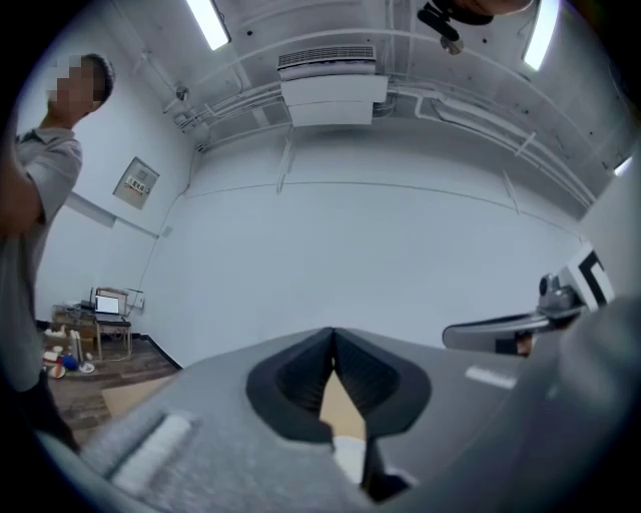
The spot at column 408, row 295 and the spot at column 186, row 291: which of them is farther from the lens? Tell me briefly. The spot at column 186, row 291 is further away.
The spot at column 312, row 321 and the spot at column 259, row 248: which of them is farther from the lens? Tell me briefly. The spot at column 259, row 248 is further away.
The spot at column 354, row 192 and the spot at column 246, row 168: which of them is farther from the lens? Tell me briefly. The spot at column 246, row 168 is further away.
